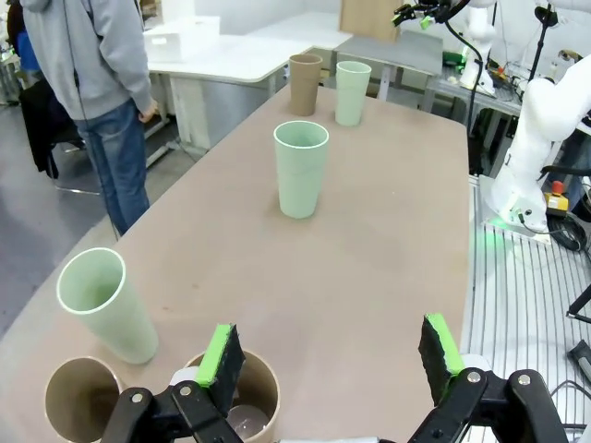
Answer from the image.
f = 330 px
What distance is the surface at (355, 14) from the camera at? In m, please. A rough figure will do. About 1.89 metres from the camera.
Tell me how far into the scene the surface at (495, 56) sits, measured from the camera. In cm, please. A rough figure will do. I'd say 233 centimetres.
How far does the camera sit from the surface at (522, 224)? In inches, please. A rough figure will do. 32 inches.
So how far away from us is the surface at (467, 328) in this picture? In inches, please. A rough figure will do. It's 24 inches away.
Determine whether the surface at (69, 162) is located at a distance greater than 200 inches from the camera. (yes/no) No.
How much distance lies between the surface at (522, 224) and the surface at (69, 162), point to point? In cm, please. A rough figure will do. Around 293 centimetres, point to point.
